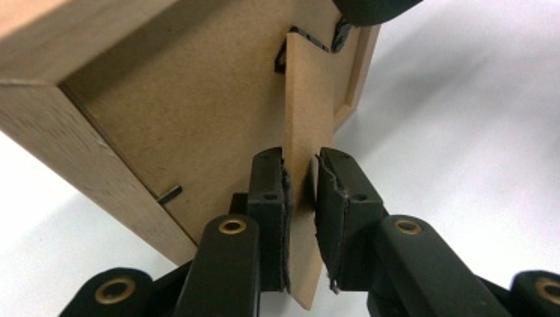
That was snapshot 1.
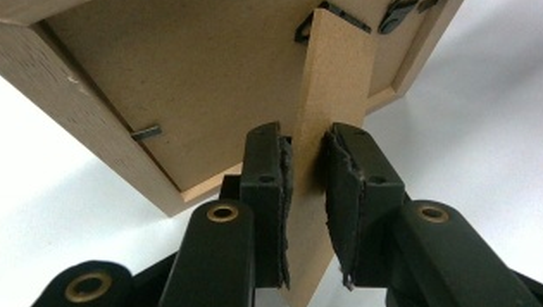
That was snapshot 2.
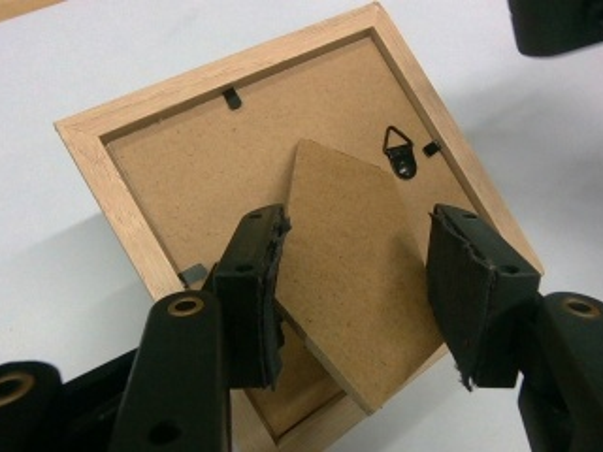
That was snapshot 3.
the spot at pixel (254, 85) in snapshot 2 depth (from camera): 11.3 cm
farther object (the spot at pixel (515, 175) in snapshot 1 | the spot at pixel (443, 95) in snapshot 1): the spot at pixel (443, 95) in snapshot 1
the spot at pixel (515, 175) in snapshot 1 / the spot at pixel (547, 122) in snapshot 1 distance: 4.0 cm
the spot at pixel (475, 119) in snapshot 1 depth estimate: 17.5 cm
